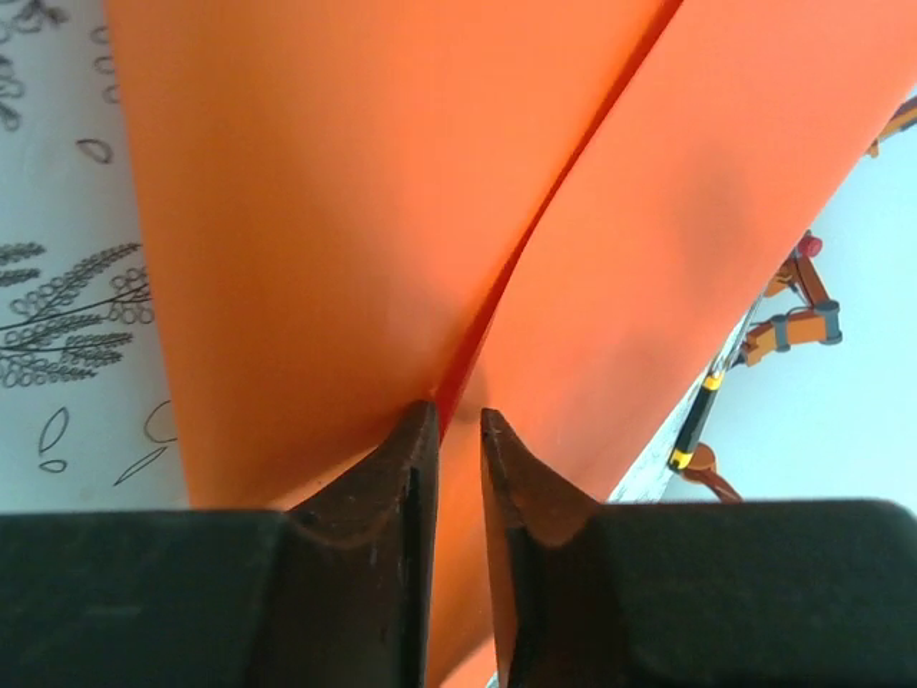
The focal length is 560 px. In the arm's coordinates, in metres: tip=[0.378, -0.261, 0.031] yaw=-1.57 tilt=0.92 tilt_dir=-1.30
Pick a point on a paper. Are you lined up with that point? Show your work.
Paper: at (88, 426)
Where the gripper would land if lowered vertically: (448, 410)
Error right in the image: about -0.072 m
Error up in the image: about 0.041 m (measured parallel to the ground, though from here the point appears below the landing spot)
Image right, in the arm's axes = (cos(yaw), sin(yaw)) = (cos(-1.57), sin(-1.57)) = (0.001, -1.000)
Image up, in the arm's axes = (-sin(yaw), cos(yaw)) = (1.000, 0.001)
Move = error right * image right + error up * image up = -0.072 * (0.001, -1.000) + 0.041 * (1.000, 0.001) = (0.041, 0.072) m
New position = tip + move = (0.378, -0.261) + (0.041, 0.072) = (0.419, -0.189) m
Distance to move = sqrt(0.041^2 + 0.072^2) = 0.083 m
Lined up (within 0.02 m)? 0.083 >= 0.02, so no
